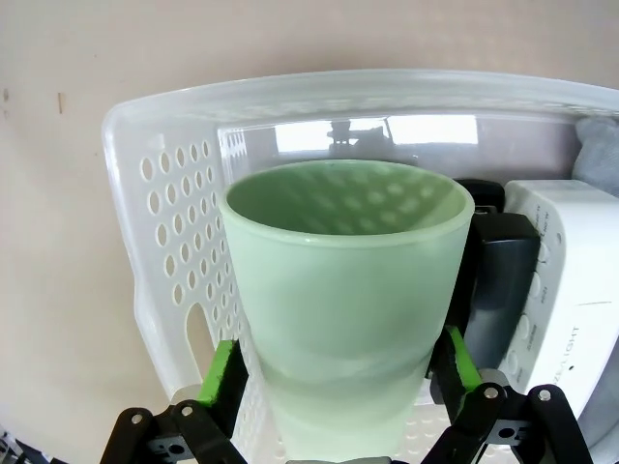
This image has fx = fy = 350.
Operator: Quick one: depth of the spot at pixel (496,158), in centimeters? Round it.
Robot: Somewhere near 16 cm.
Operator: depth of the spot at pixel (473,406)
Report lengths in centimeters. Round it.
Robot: Approximately 9 cm.
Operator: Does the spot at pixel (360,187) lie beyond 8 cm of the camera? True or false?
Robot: true
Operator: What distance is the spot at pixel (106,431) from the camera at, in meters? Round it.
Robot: Somewhere near 0.27 m.
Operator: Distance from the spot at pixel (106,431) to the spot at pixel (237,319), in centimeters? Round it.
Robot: Around 24 cm, point to point.
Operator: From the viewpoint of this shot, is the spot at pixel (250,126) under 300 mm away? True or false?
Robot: true
